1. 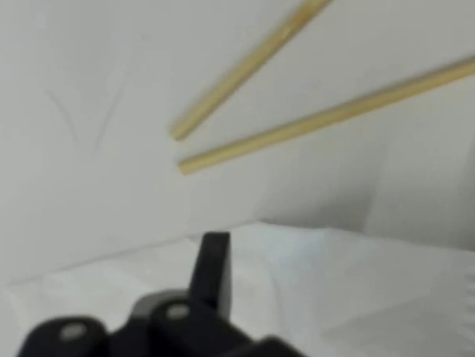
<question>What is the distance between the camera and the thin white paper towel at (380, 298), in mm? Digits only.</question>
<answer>248</answer>
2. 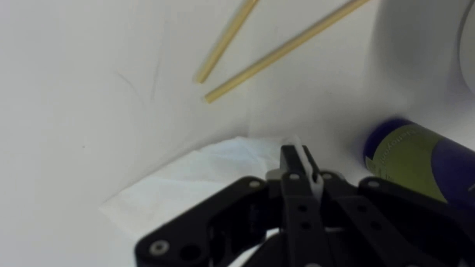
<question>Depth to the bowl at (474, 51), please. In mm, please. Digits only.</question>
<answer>184</answer>
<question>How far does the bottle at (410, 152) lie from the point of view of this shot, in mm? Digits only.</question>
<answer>189</answer>
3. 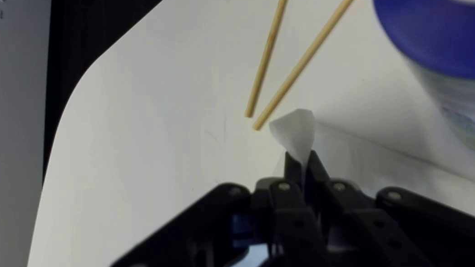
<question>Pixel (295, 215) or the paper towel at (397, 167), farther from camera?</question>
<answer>paper towel at (397, 167)</answer>
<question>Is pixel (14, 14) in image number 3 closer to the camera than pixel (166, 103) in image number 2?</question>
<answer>No</answer>
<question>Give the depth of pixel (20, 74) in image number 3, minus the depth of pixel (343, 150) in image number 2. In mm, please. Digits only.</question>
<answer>2241</answer>
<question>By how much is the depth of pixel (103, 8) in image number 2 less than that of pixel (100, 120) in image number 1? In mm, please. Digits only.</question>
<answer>74</answer>
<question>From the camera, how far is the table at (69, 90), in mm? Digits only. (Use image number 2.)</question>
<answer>175</answer>
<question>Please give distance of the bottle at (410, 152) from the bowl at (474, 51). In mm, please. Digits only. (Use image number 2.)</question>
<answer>77</answer>
